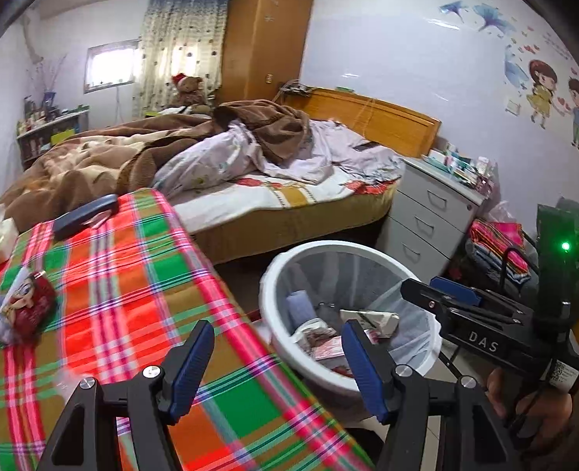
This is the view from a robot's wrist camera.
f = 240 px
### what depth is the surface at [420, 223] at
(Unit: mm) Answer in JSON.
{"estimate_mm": 956}

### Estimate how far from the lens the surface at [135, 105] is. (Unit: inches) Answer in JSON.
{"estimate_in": 71.3}

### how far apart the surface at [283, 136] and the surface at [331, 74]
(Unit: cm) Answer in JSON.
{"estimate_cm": 118.5}

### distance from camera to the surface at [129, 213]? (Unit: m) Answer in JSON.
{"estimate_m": 0.361}

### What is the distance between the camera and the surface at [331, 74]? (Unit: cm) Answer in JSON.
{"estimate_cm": 164.3}

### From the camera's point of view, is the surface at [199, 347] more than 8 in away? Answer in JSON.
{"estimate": false}

